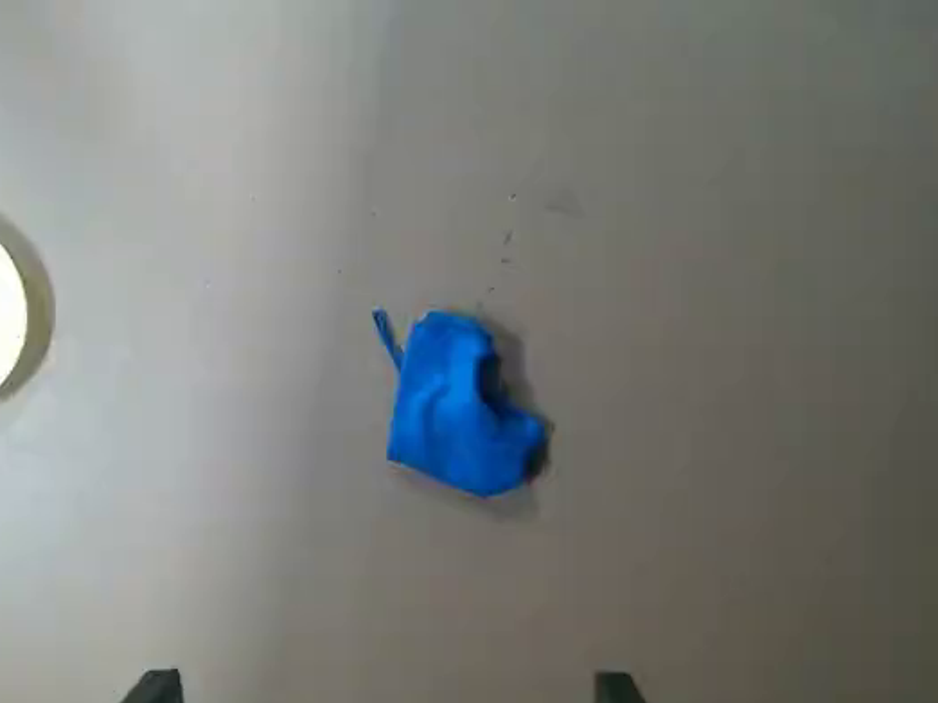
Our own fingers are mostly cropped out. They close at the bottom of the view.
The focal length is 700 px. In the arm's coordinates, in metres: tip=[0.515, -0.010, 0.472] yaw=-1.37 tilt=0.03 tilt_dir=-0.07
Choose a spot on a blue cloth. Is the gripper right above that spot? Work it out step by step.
Blue cloth: pixel (459, 432)
Going straight down, the gripper lands at: (420, 452)
Error right in the image ~ 0.033 m
Error up in the image ~ 0.017 m
Image right, in the arm's axes = (cos(yaw), sin(yaw)) = (cos(-1.37), sin(-1.37)) = (0.199, -0.980)
Image up, in the arm's axes = (-sin(yaw), cos(yaw)) = (0.980, 0.199)
Move = error right * image right + error up * image up = 0.033 * (0.199, -0.980) + 0.017 * (0.980, 0.199) = (0.023, -0.029) m
New position = tip + move = (0.515, -0.010) + (0.023, -0.029) = (0.538, -0.039) m
Length of the move = sqrt(0.023**2 + (-0.029)**2) = 0.037 m
Lined up (within 0.02 m)? 0.037 >= 0.02, so no
